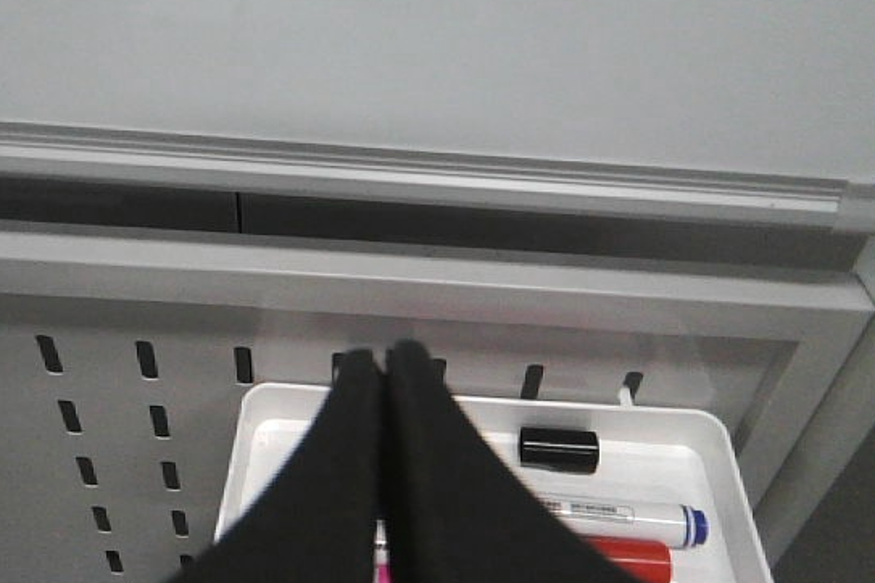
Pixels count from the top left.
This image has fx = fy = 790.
How broad is the black cap at (x=559, y=446)?
Answer:
~0.017 m
How long would the black cap at (x=559, y=446) be if I held it up to a ruler?
Answer:
~0.033 m
Please tell me whether the blue-capped marker at (x=624, y=519) or the slotted panel at (x=110, y=434) is farther from the camera.
Answer:
the slotted panel
Work out how far the black cap at (x=559, y=446) is from the camera's viewpoint.
Answer:
~0.330 m
